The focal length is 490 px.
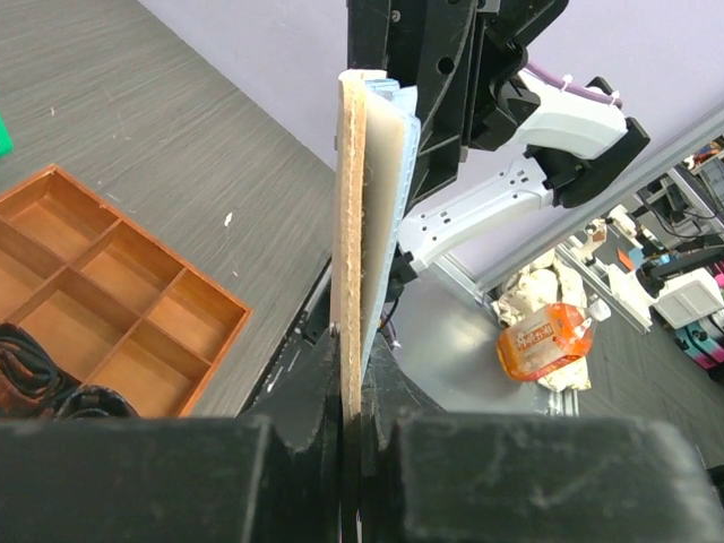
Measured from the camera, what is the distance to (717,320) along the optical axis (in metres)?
4.210

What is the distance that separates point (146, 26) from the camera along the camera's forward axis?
0.802m

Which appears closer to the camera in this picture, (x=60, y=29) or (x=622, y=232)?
(x=60, y=29)

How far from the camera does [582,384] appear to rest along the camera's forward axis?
38.31 inches

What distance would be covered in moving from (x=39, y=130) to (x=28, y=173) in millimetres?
71

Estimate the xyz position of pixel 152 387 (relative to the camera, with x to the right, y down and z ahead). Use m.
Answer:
(-0.209, 0.115, 0.482)

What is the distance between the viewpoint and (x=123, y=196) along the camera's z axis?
0.591 metres

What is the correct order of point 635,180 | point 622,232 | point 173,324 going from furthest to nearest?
1. point 622,232
2. point 635,180
3. point 173,324

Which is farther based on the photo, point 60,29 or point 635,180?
point 635,180

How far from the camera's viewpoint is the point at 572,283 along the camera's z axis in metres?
1.043

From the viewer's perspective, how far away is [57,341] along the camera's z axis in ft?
1.479

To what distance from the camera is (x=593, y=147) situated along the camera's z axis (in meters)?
0.514

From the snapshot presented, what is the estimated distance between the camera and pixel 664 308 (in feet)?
14.257

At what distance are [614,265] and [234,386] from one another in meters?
1.302

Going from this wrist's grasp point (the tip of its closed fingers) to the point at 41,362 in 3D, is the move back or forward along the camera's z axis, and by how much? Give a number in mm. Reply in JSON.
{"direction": "forward", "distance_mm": 227}

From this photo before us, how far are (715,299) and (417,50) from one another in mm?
4818

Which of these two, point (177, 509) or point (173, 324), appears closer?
point (177, 509)

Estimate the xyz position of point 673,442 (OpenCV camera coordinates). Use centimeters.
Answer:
(2.2, 1.2, 3.4)

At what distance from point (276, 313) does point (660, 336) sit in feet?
15.031

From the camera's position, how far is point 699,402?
3961 millimetres

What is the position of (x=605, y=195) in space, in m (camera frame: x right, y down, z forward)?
(0.415, -0.130, 0.833)

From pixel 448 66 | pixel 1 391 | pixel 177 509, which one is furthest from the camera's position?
pixel 1 391

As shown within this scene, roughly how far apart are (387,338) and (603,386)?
283.1cm

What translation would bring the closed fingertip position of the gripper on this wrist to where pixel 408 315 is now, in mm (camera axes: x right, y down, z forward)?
(81, 53, 661)

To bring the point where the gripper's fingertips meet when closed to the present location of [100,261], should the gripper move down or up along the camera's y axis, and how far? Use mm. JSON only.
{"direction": "up", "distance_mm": 29}

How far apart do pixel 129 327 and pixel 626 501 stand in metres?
0.519

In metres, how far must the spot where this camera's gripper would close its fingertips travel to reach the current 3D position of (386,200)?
0.065
